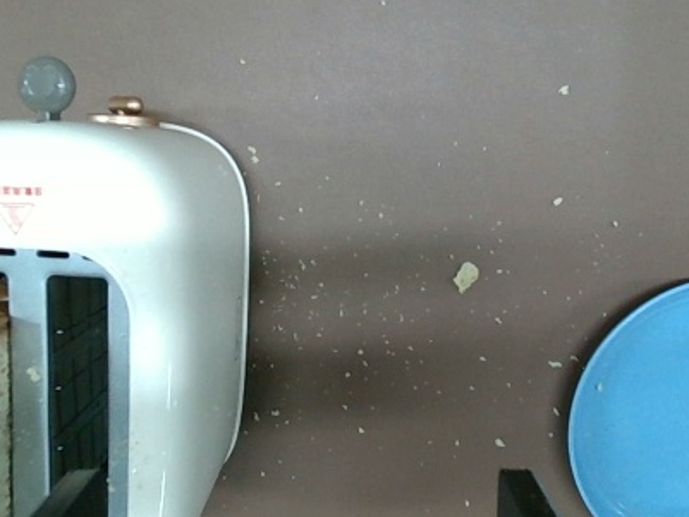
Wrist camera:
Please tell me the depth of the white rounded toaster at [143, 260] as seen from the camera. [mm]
approx. 265 millimetres

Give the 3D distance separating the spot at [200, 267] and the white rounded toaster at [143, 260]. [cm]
approx. 3.1 centimetres

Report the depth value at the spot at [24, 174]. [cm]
approx. 25.9 centimetres

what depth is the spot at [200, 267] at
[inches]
approx. 11.4 inches

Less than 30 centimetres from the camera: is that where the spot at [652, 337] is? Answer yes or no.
no

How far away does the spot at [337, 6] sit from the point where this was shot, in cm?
approx. 40.1 centimetres

